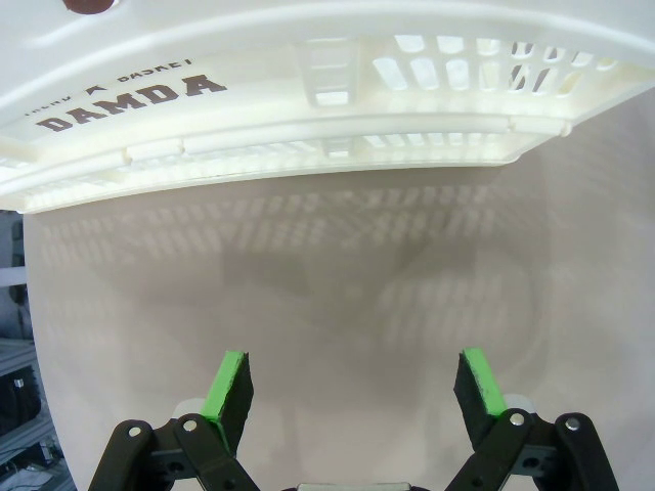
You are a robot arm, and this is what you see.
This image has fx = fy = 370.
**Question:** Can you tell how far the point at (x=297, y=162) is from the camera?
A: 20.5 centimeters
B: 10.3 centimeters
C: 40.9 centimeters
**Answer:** A

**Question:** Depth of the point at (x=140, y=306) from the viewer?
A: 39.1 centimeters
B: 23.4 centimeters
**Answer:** B

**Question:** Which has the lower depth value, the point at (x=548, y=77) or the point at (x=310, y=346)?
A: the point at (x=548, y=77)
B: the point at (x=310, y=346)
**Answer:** A

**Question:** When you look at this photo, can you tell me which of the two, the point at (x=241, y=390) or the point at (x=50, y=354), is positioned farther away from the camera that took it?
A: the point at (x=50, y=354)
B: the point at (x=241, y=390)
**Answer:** A

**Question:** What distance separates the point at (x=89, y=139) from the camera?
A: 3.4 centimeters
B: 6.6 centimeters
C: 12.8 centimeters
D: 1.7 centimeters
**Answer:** C

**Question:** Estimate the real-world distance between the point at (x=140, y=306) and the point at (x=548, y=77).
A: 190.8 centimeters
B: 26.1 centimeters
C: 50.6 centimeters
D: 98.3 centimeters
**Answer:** B

